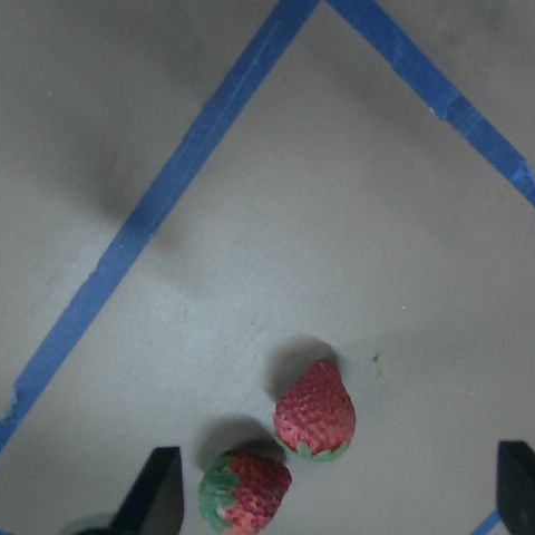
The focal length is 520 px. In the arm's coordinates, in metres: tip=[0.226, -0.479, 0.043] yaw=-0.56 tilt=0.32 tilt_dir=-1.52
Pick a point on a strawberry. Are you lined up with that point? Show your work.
Strawberry: pixel (313, 418)
Where the gripper would land: (310, 385)
Offset right in the picture ≈ -0.001 m
Offset up in the picture ≈ -0.009 m
Picture right, in the arm's axes = (cos(yaw), sin(yaw)) = (cos(-0.56), sin(-0.56)) = (0.847, -0.531)
Picture up, in the arm's axes = (-sin(yaw), cos(yaw)) = (0.531, 0.847)
Move = offset right × picture right + offset up × picture up = -0.001 × (0.847, -0.531) + (-0.009) × (0.531, 0.847) = (-0.006, -0.007) m
New position = tip + move = (0.226, -0.479) + (-0.006, -0.007) = (0.220, -0.486) m
Distance to move = √((-0.006)² + (-0.007)²) = 0.009 m
Lined up (within 0.02 m)? 0.009 < 0.02, so yes
